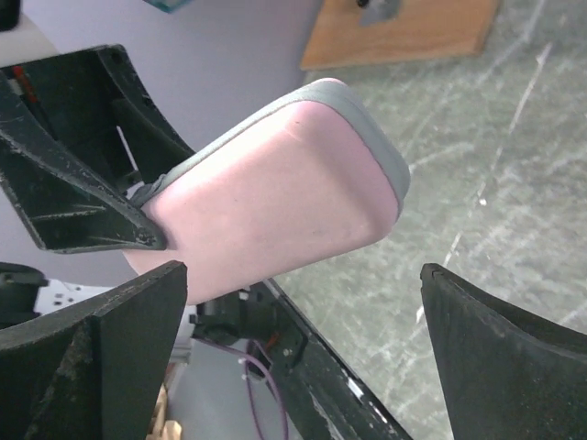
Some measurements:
Give the 3D distance separating the point at (7,90) and the point at (194,275). (in centimeters) -> 13.4
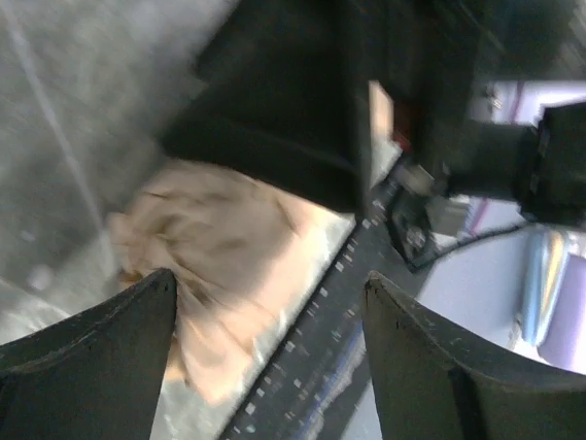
Give the 3D distance separating the point at (48,290) and the point at (404,378). (in centimeters) -> 12.6
